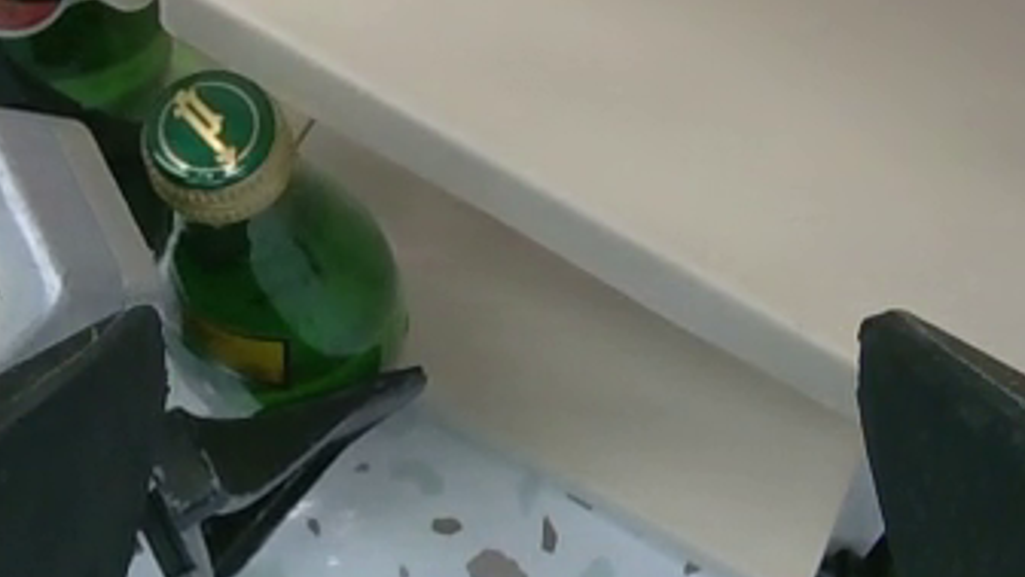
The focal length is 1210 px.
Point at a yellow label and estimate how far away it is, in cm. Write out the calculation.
Pixel: (254, 358)
Edge pixels: (187, 337), (289, 369)
Size in the image = √((289 − 187)² + (369 − 337)²) = 107 px
Real size ≈ 2.7 cm
Distance = focal length × real size / size in the image = 1210 × 2.7 / 107 = 30.5 cm
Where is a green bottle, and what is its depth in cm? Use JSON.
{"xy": [282, 267], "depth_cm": 28.7}
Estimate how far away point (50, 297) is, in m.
0.182
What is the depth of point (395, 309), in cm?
32.7
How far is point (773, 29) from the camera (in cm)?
23.8
